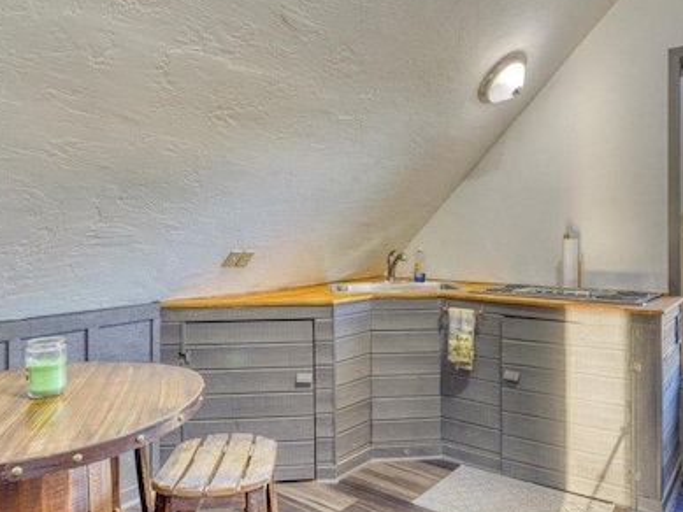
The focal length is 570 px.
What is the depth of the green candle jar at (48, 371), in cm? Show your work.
Endpoints: (45, 337), (45, 398)
True size ≈ 16.8 cm
Apparent size = 398 - 337 = 61 px
Depth = focal length * true size / apparent size = 570 * 16.8 / 61 = 157.0 cm
